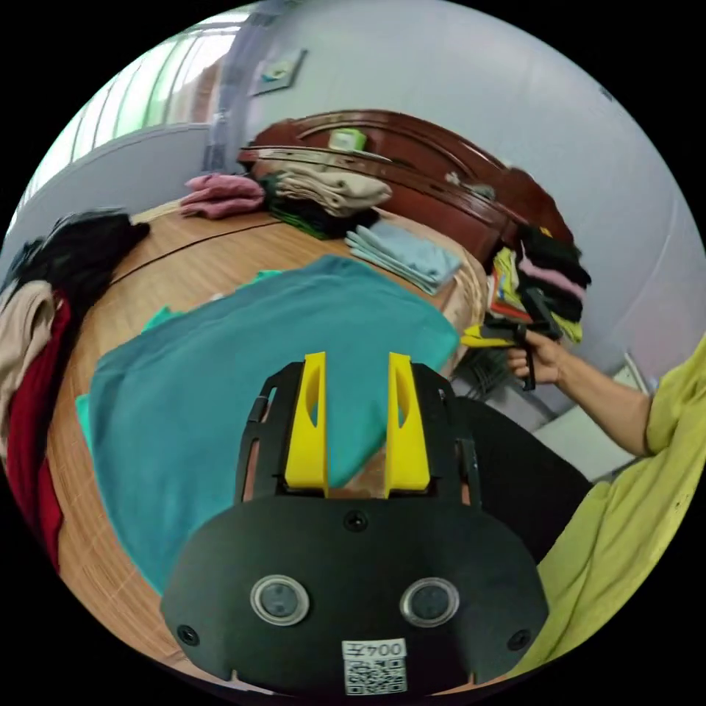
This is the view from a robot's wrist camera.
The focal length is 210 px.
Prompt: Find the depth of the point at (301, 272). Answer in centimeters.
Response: The depth is 42.1 cm.

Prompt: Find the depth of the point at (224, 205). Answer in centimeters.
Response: The depth is 59.5 cm.

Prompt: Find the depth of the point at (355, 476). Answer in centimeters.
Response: The depth is 21.3 cm.

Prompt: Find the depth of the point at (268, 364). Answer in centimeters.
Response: The depth is 25.3 cm.

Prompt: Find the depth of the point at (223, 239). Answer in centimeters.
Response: The depth is 50.9 cm.

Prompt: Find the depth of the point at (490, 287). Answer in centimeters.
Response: The depth is 71.8 cm.

